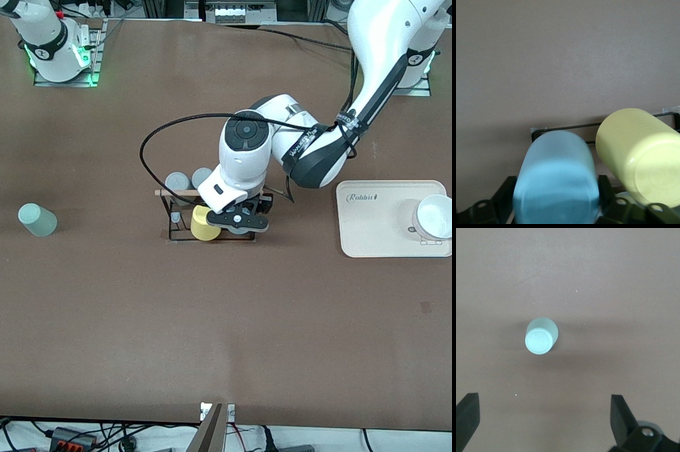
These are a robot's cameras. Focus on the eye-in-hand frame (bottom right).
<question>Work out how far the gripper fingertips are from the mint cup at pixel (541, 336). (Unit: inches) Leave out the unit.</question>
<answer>11.4</answer>
